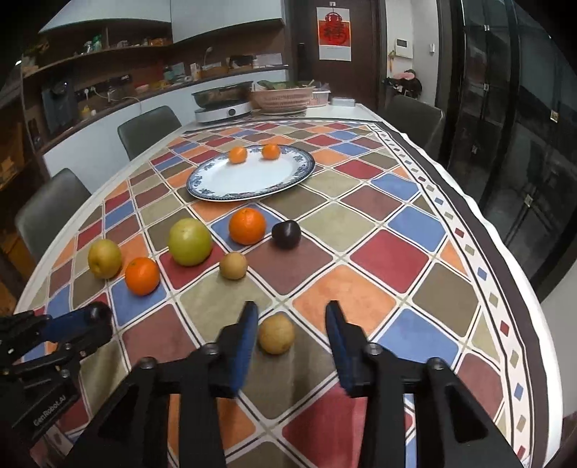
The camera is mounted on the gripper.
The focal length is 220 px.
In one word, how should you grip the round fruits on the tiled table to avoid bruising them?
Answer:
Gently
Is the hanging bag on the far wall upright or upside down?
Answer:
Upright
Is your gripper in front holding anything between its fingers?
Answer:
No, the fingers are open and not gripping anything.
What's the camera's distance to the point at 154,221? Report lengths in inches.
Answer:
The picture puts the point at 154,221 at a depth of 11.1 inches.
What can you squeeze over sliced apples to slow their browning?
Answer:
Lemon juice
